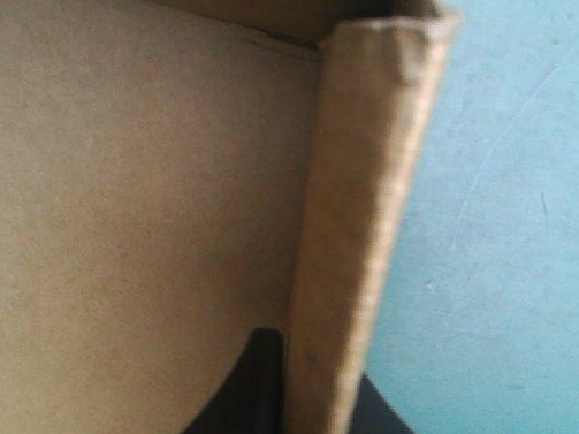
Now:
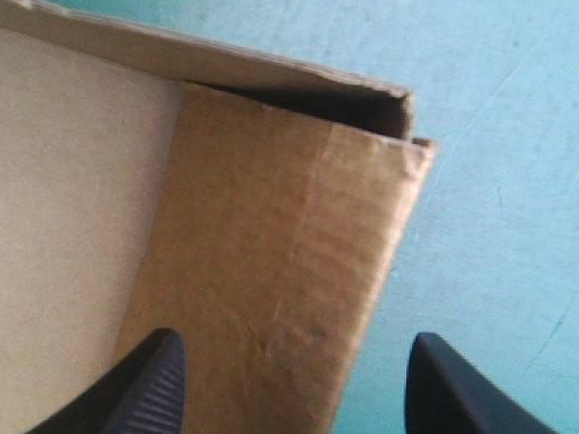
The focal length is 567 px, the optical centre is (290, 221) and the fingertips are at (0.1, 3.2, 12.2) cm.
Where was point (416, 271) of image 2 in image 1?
[454, 283]
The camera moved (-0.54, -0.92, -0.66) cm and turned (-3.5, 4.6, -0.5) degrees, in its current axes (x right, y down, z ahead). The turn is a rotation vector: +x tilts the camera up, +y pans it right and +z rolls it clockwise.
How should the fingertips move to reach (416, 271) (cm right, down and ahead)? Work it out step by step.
Match in image 1: (454, 283)
Lens distortion: small
Corrected for the turn = (454, 283) rotated by (3.5, -4.6, 0.5) degrees = (405, 248)
Disparity in y = 248 - 271 = -23 px
Pixels from centre = 248 - 221 = 27 px
Depth = (focal length * move down - pixels from centre * move ahead) / disparity = (567 * (-0.92) - 27 * (-0.66)) / (-23) = (-521.64 - (-17.82)) / (-23) = -503.82 / (-23) = 21.9 cm
Right of the camera = (x - centre x) * depth / focal length = (416 - 290) * 21.9 / 567 = 4.9 cm
Down from the camera = (y - centre y) * depth / focal length = (271 - 221) * 21.9 / 567 = 1.9 cm
From the fingertips = (right, down, depth) - fingertips = (4.9, 1.9, 21.9) - (0.1, 3.2, 12.2) = (4.8, -1.3, 9.7) cm
Between the fingers? no
